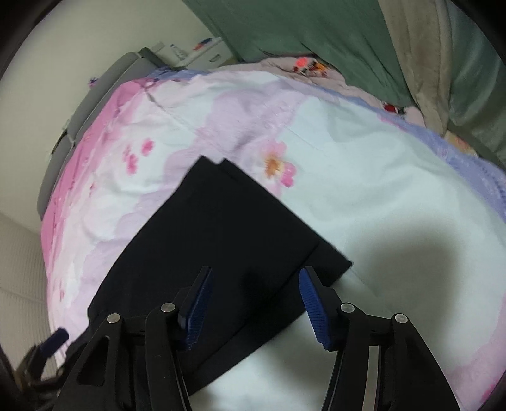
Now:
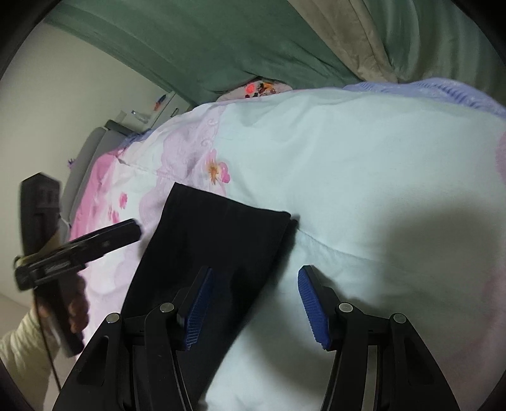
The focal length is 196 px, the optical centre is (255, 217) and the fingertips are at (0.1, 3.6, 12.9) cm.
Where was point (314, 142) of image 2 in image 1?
[400, 204]
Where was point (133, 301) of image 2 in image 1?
[128, 263]
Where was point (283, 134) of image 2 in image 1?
[372, 173]
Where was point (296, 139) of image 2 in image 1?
[384, 186]
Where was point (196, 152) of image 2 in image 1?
[254, 131]
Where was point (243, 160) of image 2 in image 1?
[318, 175]
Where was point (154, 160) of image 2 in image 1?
[197, 117]
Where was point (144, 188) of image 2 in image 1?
[177, 144]
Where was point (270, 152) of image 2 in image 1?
[353, 186]
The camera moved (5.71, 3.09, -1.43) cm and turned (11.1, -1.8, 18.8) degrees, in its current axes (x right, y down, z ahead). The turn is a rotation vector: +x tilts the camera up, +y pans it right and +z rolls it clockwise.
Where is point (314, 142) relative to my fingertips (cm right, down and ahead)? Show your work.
In image 1: (400, 204)
Lens distortion: too large to triangulate
Estimated depth ~ 12.2 cm
Right of the camera ~ 4.0 cm
Down from the camera ~ -5.1 cm
From the fingertips = (right, down, depth) - fingertips = (4.0, -5.1, 12.2) - (0.1, 3.6, 12.9) = (3.9, -8.7, -0.7) cm
Between the fingers? no
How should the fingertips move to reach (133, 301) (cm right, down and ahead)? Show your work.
In image 1: (128, 263)
Lens distortion: too large to triangulate
Estimated depth ~ 19.9 cm
Right of the camera ~ -15.8 cm
Down from the camera ~ 10.8 cm
From the fingertips = (right, down, depth) - fingertips = (-15.8, 10.8, 19.9) - (0.1, 3.6, 12.9) = (-15.9, 7.2, 7.0) cm
Between the fingers? no
